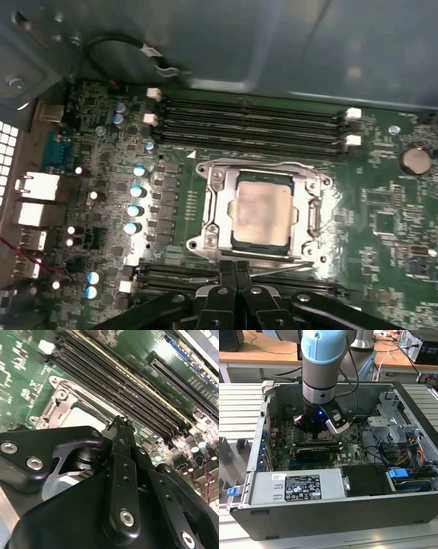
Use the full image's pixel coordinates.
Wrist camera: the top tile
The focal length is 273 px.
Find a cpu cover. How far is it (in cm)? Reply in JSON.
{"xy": [217, 203], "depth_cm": 19.6}
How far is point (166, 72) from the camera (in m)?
0.197
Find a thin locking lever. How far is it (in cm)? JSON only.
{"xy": [303, 266], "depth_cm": 19.1}
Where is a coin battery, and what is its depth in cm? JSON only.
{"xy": [416, 158], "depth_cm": 20.1}
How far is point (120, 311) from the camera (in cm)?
18.7
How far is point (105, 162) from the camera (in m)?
0.206
